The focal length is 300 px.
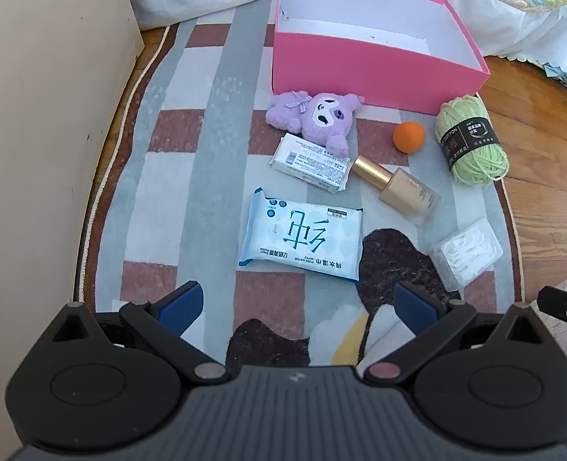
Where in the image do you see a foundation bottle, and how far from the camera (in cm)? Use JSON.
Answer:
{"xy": [400, 188], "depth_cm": 31.0}

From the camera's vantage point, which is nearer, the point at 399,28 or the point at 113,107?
the point at 113,107

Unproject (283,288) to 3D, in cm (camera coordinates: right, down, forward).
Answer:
(0.0, 6.0, 30.6)

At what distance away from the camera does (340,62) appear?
0.31 metres

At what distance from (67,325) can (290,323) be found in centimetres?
24.3

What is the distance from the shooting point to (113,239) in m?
0.31

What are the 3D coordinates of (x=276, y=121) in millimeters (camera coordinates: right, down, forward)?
(-9, -130, 339)

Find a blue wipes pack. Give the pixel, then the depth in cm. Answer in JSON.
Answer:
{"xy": [302, 238], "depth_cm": 30.0}

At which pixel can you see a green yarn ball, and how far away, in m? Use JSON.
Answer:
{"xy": [471, 139], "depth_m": 0.300}

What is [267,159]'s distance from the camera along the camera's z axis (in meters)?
0.35

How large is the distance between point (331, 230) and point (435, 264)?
0.434 ft

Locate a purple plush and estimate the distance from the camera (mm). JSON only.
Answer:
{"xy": [315, 115], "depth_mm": 326}

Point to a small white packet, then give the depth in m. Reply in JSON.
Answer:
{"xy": [312, 163], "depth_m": 0.324}

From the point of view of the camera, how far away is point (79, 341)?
0.210ft

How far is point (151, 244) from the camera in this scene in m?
0.31

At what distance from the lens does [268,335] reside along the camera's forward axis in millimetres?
291

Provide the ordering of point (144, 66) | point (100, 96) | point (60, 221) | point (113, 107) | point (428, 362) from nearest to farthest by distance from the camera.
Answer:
1. point (428, 362)
2. point (60, 221)
3. point (100, 96)
4. point (113, 107)
5. point (144, 66)

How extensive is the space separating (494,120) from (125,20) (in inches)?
25.01

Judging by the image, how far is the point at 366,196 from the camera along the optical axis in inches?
13.42

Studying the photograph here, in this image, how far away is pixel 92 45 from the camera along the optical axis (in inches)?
10.26

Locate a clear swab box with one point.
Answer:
[465, 252]

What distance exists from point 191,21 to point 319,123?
34.0 centimetres

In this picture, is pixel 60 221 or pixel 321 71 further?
pixel 321 71
